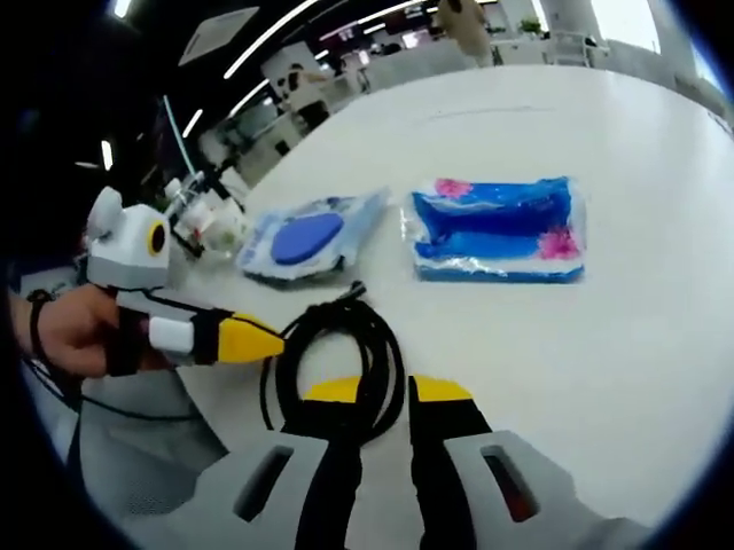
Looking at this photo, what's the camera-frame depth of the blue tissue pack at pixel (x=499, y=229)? 16.4 cm
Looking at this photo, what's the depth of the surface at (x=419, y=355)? 14.5 cm
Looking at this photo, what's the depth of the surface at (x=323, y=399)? 8.0 cm
